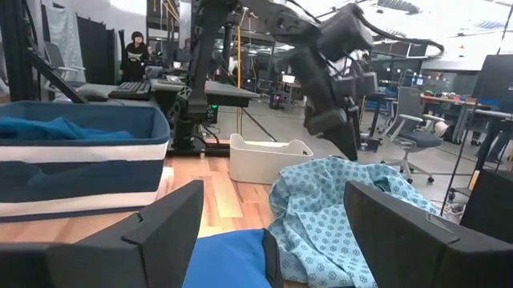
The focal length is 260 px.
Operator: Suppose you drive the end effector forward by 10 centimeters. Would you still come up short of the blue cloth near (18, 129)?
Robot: Yep.
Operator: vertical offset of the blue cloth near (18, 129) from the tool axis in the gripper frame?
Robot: Down by 3.9 centimeters.
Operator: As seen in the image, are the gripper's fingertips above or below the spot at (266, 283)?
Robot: Above.
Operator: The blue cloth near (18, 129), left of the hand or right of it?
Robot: left
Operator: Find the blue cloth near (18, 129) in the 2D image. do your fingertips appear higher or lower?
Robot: Lower.
